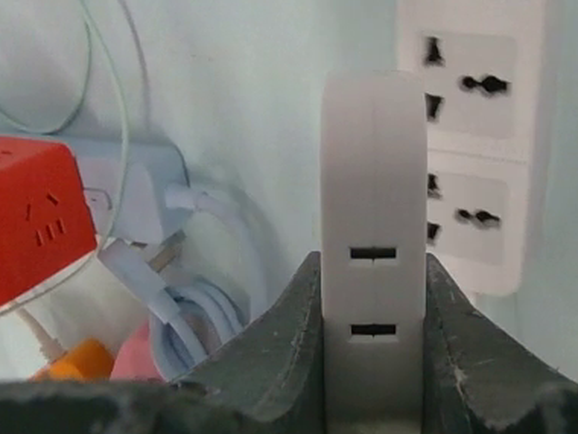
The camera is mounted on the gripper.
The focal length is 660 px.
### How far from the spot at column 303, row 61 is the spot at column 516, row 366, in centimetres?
21.1 cm

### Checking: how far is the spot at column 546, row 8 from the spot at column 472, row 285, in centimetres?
10.6 cm

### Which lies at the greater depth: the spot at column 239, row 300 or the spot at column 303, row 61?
the spot at column 239, row 300

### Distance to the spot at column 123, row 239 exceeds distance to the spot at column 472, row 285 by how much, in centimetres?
10.2 cm

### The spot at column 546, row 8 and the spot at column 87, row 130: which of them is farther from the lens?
the spot at column 87, row 130

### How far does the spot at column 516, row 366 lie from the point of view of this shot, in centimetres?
8.1 cm

